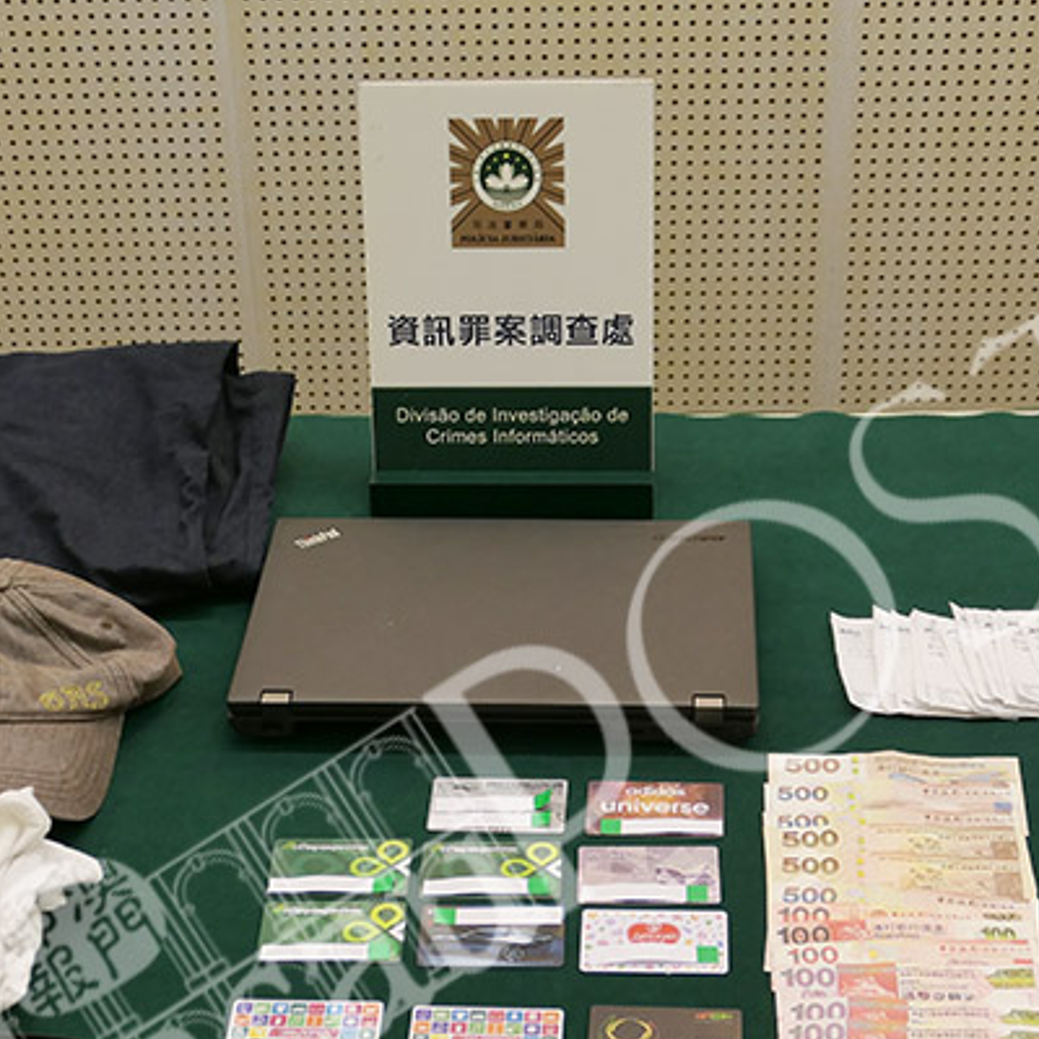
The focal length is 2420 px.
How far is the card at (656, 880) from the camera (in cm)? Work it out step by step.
Edge pixels: (576, 875), (720, 875)
True span ≈ 8.7 cm
Apparent span = 720 - 576 = 144 px
Depth = focal length · true span / apparent span = 2420 · 8.7 / 144 = 146.2 cm
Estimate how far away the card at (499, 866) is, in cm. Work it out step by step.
Edge pixels: (418, 870), (563, 870)
True span ≈ 8.8 cm
Apparent span = 563 - 418 = 145 px
Depth = focal length · true span / apparent span = 2420 · 8.8 / 145 = 146.9 cm
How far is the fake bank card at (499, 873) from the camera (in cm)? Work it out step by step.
Edge pixels: (418, 869), (563, 869)
True span ≈ 8.8 cm
Apparent span = 563 - 418 = 145 px
Depth = focal length · true span / apparent span = 2420 · 8.8 / 145 = 146.9 cm
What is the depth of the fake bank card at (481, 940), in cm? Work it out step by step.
Edge pixels: (417, 935), (565, 935)
True span ≈ 8.7 cm
Apparent span = 565 - 417 = 148 px
Depth = focal length · true span / apparent span = 2420 · 8.7 / 148 = 142.3 cm
